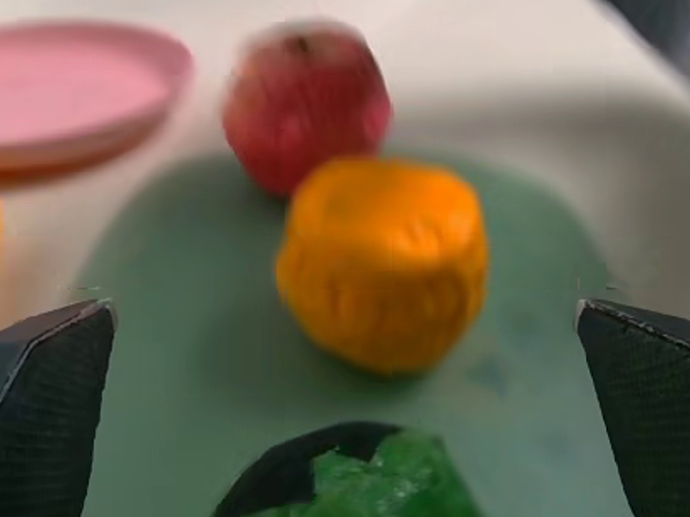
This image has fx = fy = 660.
Where along the depth axis is the point at column 317, row 144, counting from the camera? -> ~274 mm.
depth of the point at column 513, row 380 -> ~222 mm.
Is the point at column 322, row 514 more in the foreground than the point at column 156, row 134? -> Yes.
What is the direct line distance between the point at column 47, row 174 and the point at column 468, row 380? -> ~229 mm.
depth from camera for the point at column 468, row 380 -> ~221 mm.
Which is closer: the point at column 87, row 281, the point at column 47, row 174? -> The point at column 87, row 281.
